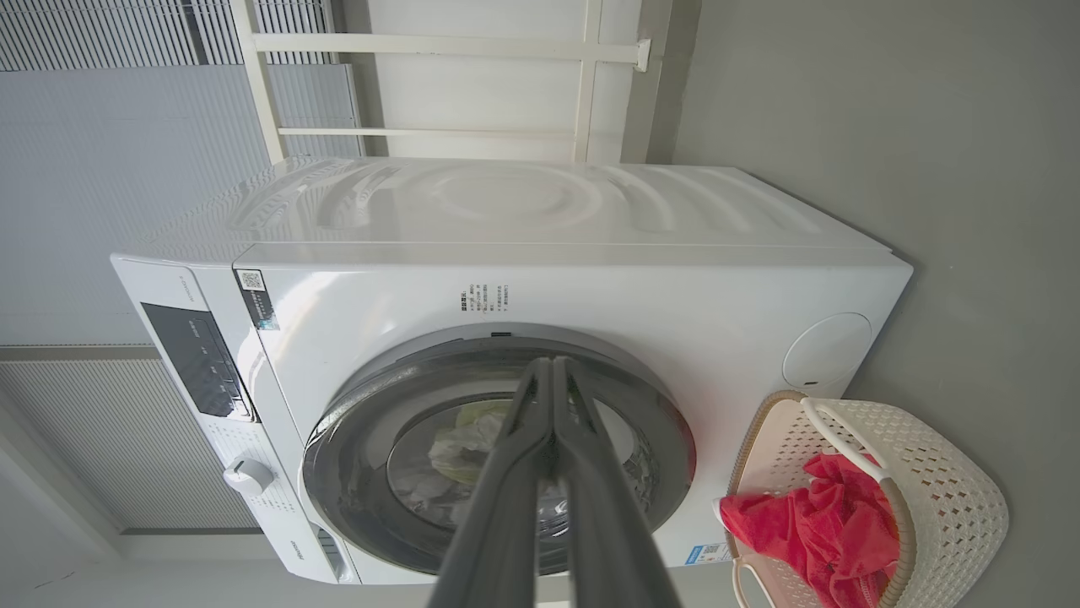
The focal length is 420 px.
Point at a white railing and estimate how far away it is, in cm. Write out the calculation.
Pixel: (586, 51)
Edges: (249, 81), (594, 81)
Span in pixels = 594 - 249 = 345 px
Actual span ≈ 75.3 cm
Distance = focal length × actual span / span in pixels = 420 × 75.3 / 345 = 91.7 cm
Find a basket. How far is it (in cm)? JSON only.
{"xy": [950, 512], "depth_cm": 31.7}
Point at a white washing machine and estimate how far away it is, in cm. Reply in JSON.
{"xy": [354, 296], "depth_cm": 37.4}
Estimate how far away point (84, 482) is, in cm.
153.9
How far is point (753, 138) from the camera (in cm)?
68.7
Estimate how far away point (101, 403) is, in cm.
133.9
